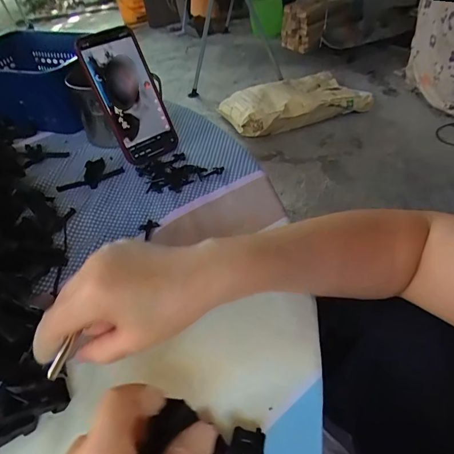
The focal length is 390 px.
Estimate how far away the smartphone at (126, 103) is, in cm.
49.1
